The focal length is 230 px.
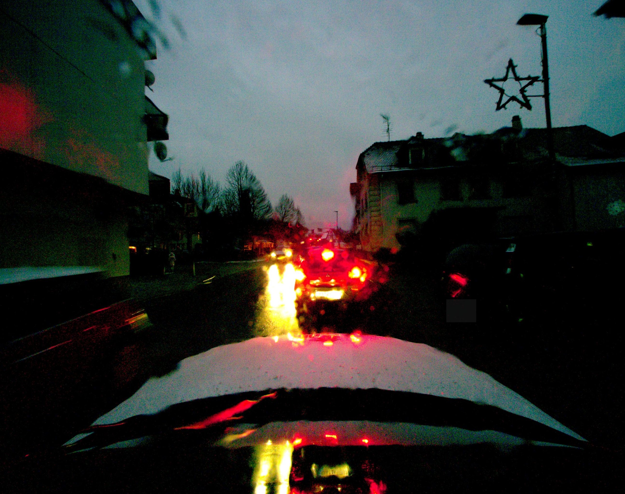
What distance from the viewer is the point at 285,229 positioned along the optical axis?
4869 cm

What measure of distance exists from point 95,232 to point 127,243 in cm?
140

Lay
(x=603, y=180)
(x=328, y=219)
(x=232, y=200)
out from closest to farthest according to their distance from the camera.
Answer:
(x=328, y=219) < (x=603, y=180) < (x=232, y=200)

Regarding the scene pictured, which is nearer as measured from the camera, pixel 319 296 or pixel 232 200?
pixel 319 296

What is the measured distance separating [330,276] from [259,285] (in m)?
4.61

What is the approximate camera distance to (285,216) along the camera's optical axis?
48.9 meters

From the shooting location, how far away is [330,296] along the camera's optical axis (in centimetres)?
519

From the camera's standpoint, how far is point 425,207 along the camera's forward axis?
1679cm

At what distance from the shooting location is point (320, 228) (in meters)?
64.1

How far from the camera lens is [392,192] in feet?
55.8

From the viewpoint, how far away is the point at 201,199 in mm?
13152

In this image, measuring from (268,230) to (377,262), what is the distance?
19.1 m

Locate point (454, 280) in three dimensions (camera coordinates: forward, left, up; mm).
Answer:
(3814, -2242, -565)

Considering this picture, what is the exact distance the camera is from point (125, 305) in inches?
105

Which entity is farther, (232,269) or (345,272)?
(232,269)

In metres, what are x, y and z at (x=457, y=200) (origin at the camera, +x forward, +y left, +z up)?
(16.62, -9.97, 3.13)

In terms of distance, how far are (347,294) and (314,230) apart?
6625 centimetres

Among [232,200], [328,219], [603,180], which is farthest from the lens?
[232,200]

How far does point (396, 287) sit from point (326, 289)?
3.65m

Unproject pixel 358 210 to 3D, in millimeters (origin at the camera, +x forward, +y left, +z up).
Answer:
(25411, -4532, 3730)

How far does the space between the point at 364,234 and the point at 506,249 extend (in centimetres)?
1957

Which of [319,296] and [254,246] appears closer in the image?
[319,296]

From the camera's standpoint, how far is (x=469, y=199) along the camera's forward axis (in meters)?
16.6
